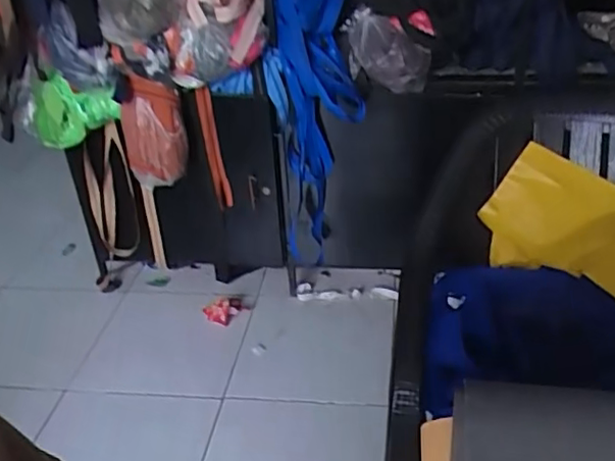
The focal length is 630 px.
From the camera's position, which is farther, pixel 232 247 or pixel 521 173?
pixel 232 247

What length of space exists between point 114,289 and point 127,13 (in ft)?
2.843

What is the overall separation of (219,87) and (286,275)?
2.030ft

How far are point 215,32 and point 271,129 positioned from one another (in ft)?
0.880

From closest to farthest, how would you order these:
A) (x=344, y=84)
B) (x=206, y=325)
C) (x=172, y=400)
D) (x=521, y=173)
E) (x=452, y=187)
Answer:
(x=521, y=173), (x=452, y=187), (x=344, y=84), (x=172, y=400), (x=206, y=325)

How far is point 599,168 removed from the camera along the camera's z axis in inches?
45.92

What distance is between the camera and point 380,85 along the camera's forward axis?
147.0 centimetres

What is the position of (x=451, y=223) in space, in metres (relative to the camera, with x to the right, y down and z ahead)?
(0.313, -0.014, 1.355)

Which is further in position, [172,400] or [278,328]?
[278,328]

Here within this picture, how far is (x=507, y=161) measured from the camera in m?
1.248

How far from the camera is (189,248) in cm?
178.0

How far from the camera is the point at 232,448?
155.6 centimetres

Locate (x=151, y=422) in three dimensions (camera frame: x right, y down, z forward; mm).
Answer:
(-394, 486, 1610)

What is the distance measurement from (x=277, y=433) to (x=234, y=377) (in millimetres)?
177

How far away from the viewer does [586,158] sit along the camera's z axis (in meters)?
1.167

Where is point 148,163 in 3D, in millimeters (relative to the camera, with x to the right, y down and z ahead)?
(-384, -161, 1540)

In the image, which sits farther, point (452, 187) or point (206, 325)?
point (206, 325)

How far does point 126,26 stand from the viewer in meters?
1.419

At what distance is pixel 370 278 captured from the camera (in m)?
1.837

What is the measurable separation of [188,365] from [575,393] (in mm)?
1393

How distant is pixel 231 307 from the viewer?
1.777m

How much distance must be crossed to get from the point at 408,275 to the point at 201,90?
697 millimetres

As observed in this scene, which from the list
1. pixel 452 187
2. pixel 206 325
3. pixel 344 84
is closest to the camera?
pixel 452 187
